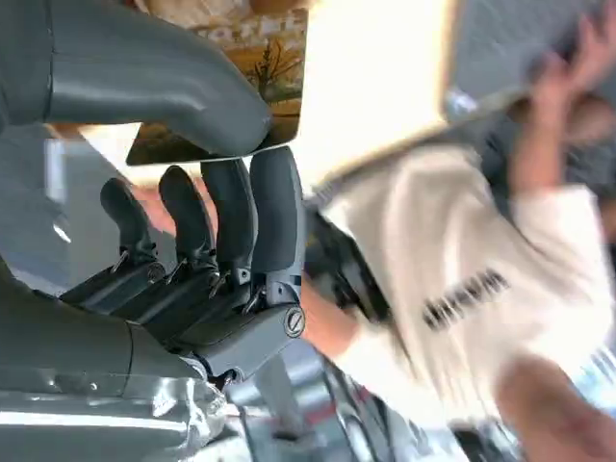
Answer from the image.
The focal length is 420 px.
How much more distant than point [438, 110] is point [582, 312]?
10.5 centimetres
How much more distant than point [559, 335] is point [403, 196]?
12.2 centimetres
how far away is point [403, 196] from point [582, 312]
33.6 centimetres
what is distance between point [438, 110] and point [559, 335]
40.7 centimetres
